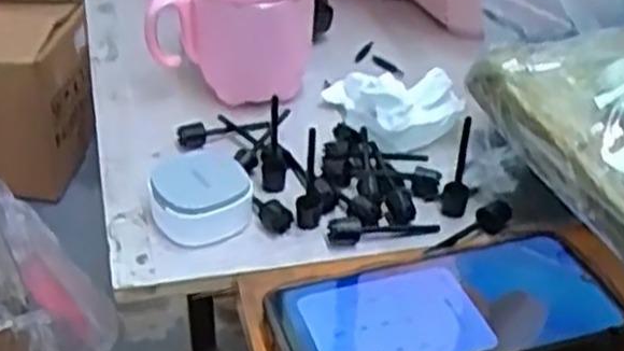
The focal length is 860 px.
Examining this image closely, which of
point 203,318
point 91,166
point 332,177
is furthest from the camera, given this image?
point 91,166

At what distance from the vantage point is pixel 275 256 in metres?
0.472

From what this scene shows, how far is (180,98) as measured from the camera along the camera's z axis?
1.979 ft

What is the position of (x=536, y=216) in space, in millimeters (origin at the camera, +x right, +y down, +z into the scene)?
(124, 23, 489)

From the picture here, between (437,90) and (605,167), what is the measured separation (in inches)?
10.27

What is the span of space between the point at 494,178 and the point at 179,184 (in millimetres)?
182

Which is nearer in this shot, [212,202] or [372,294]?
[372,294]

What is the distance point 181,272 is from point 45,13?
3.838ft

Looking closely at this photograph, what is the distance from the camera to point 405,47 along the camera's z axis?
0.680 m

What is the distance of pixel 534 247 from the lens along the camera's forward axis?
471 millimetres

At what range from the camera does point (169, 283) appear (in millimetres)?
454

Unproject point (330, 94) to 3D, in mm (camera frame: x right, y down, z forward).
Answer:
(13, -56, 598)

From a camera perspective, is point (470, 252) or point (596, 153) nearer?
point (596, 153)

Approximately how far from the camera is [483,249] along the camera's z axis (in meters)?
0.468

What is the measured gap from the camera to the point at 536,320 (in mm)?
417

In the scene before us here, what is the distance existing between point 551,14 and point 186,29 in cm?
22.9

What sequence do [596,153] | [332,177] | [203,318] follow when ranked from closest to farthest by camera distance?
[596,153]
[332,177]
[203,318]

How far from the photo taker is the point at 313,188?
48.6 centimetres

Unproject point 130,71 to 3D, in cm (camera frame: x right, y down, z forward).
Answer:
(-13.7, -7.8, 64.1)

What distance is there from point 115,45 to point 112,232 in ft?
0.669

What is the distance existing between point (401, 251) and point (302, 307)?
7.5 cm

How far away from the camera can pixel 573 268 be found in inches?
18.09

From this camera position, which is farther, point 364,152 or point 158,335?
point 158,335
